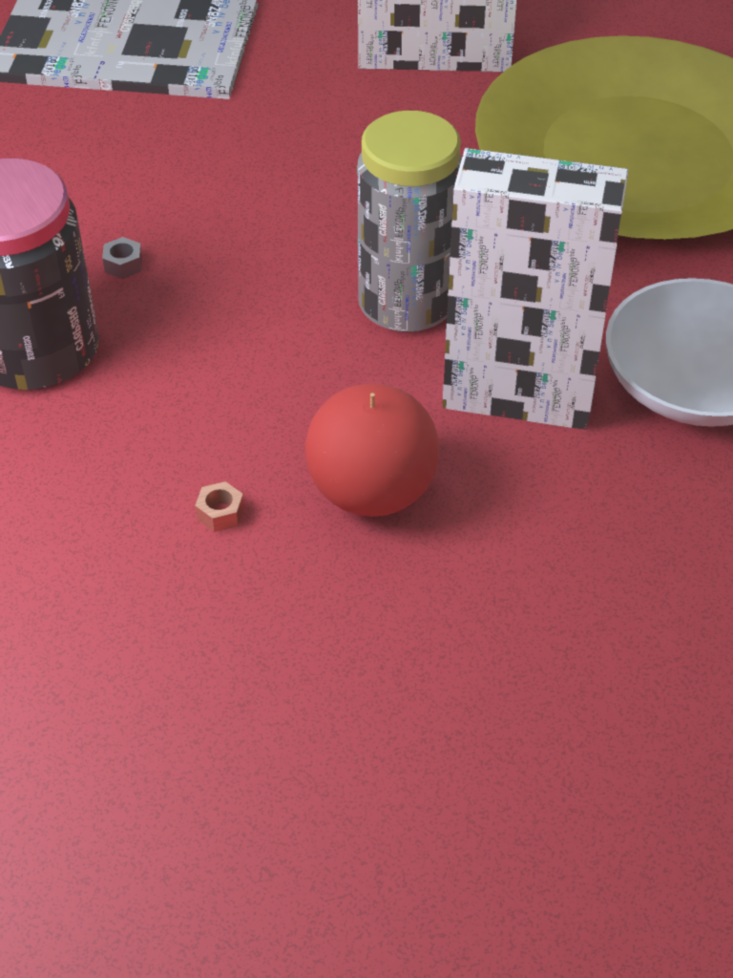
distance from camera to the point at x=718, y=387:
101 cm
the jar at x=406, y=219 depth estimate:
97 cm
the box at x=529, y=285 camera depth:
91 cm
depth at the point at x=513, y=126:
118 cm
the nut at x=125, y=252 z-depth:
109 cm
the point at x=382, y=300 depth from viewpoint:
102 cm
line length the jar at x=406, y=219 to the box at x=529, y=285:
10 cm
